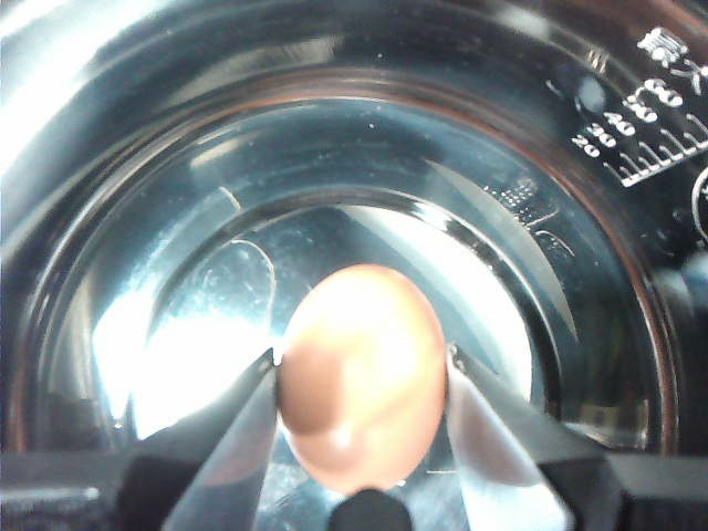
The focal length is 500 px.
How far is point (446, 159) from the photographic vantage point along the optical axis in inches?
6.36

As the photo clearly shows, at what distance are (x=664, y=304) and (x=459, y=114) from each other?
79mm

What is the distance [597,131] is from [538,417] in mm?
74

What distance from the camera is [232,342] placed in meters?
0.17

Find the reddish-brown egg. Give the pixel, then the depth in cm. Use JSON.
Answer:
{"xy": [360, 344], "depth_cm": 11.0}

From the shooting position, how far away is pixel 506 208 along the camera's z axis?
0.556ft

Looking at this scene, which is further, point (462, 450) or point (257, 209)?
point (257, 209)

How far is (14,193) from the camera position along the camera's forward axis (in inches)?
4.43

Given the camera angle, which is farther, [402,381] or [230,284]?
[230,284]

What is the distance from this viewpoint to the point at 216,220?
16.9 centimetres

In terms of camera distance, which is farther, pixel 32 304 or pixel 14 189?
pixel 32 304

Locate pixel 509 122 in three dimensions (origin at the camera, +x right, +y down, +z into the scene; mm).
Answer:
(41, -40, 141)

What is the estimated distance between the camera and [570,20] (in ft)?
0.33

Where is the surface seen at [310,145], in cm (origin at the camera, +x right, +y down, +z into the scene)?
(-1.7, -3.7, 15.7)

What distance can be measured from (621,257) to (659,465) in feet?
0.33

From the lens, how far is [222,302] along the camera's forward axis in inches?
6.91

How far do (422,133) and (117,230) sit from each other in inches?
3.76

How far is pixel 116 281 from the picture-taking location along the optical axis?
156mm
